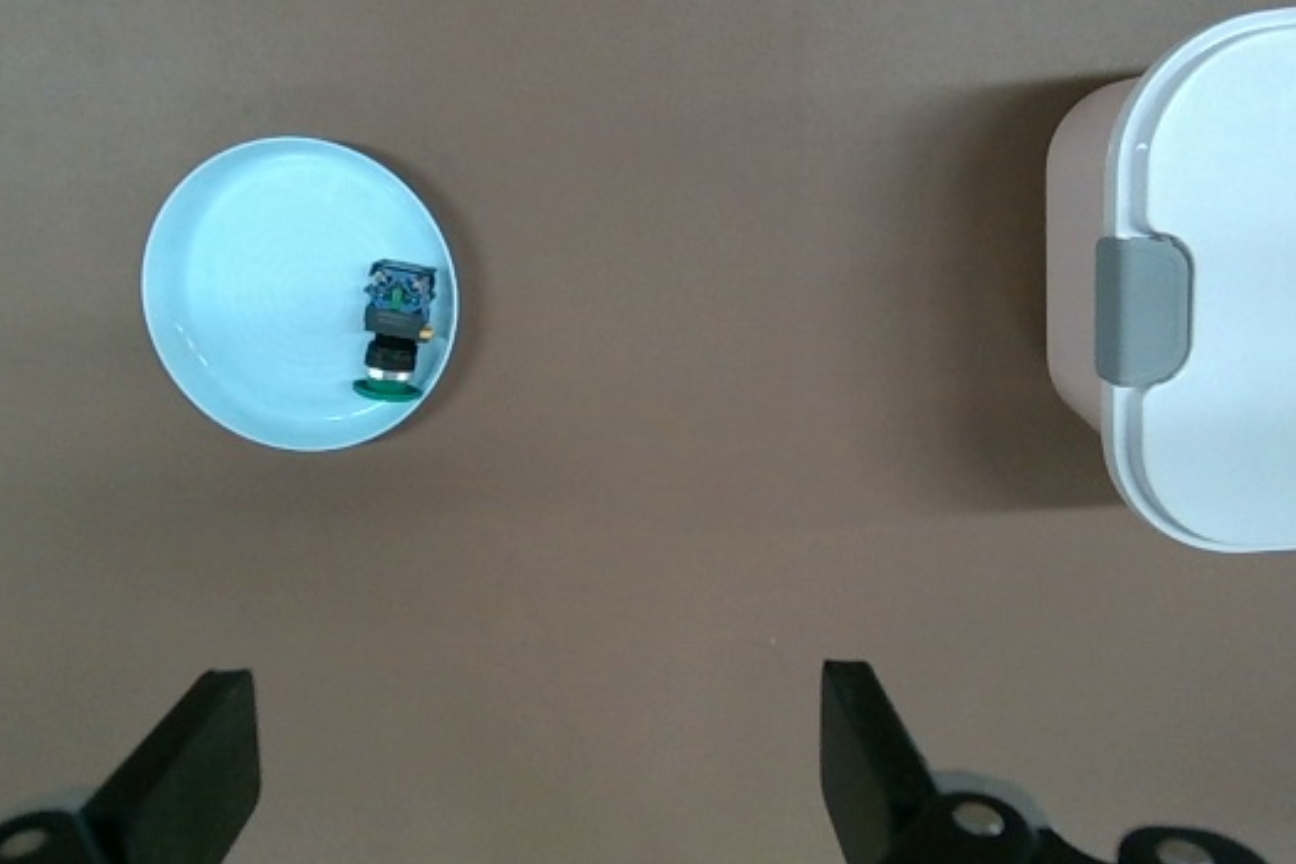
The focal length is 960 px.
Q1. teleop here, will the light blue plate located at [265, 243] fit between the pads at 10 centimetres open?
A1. No

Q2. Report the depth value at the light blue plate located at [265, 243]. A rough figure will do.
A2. 57 centimetres

